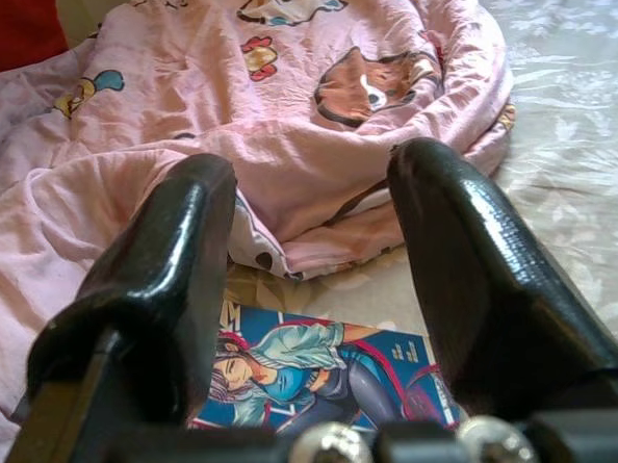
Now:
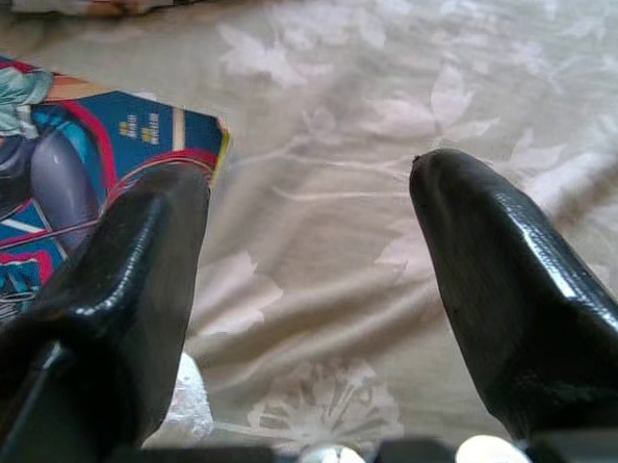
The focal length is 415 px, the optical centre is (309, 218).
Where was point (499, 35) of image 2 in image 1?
[603, 229]
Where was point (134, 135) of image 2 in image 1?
[403, 358]
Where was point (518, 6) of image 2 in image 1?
[607, 203]
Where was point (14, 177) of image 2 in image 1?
[344, 396]
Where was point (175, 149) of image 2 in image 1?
[430, 364]
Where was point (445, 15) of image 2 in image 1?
[558, 222]
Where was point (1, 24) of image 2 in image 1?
[290, 288]
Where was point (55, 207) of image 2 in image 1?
[376, 416]
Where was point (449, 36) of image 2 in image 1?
[567, 238]
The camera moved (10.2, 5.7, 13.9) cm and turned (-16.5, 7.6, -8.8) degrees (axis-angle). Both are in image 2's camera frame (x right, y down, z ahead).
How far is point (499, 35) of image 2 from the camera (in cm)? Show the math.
In image 1: (603, 229)
Lens distortion: small
With the camera's turn undone = (603, 229) rotated by (16.5, -7.6, 8.8) degrees = (536, 150)
Disparity in y = 150 - 35 = 115 px
Pixels from centre = 150 - 218 = -68 px
Depth = (focal length * move down - pixels from centre * move ahead) / disparity = (415 * 5.7 - (-68) * 13.9) / 115 = (2365.5 - (-945.2)) / 115 = 3310.7 / 115 = 28.8 cm
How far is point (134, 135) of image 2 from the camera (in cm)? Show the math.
In image 1: (403, 358)
Lens distortion: small
With the camera's turn undone = (403, 358) rotated by (16.5, -7.6, 8.8) degrees = (331, 240)
Disparity in x = 331 - 134 = 197 px
Pixels from centre = 331 - 309 = 22 px
Depth = (focal length * move right - pixels from centre * move ahead) / disparity = (415 * 10.2 - 22 * 13.9) / 197 = (4233 - 305.8) / 197 = 3927.2 / 197 = 19.9 cm
